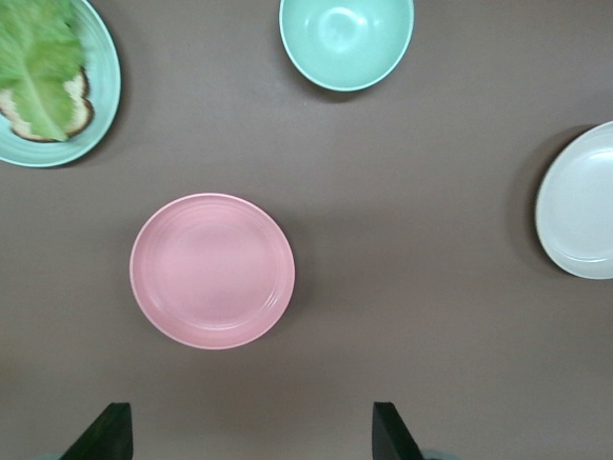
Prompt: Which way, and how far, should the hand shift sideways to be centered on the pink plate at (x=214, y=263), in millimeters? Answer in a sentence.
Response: In the left-right direction, the pink plate at (x=214, y=263) is displaced from the claw by 72 mm to the left.

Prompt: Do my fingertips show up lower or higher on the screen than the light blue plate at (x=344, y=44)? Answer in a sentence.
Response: The fingertips are lower in the photo.

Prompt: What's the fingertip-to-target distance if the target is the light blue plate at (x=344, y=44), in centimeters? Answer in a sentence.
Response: The straight-line distance between the gripper tips and the light blue plate at (x=344, y=44) is 41.6 cm.

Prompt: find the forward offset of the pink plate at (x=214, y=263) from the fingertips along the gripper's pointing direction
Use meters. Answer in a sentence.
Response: Counting only the direction the gripper points, the pink plate at (x=214, y=263) is ahead of the jaw tips by 0.354 m.

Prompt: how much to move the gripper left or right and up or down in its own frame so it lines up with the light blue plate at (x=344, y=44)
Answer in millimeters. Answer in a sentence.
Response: The alignment correction needed for the light blue plate at (x=344, y=44) in gripper coordinates is 82 mm to the right and 270 mm up.

